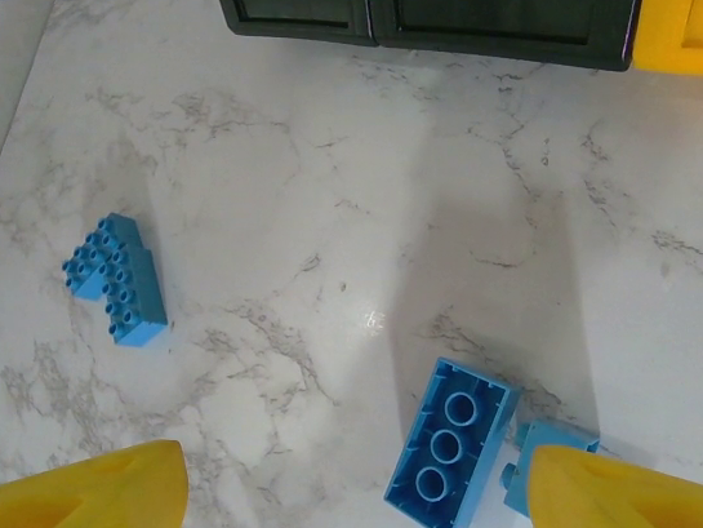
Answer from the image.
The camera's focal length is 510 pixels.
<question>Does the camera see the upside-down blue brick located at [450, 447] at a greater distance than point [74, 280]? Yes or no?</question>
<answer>no</answer>
